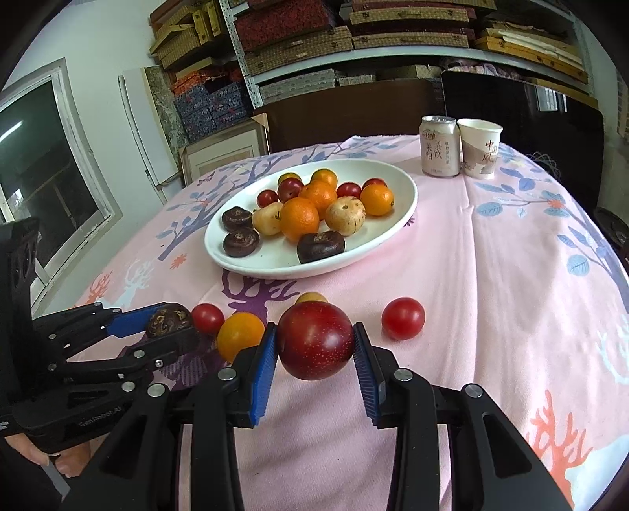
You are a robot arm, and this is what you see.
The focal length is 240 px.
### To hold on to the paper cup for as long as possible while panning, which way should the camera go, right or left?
right

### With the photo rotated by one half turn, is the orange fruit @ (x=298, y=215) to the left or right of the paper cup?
right

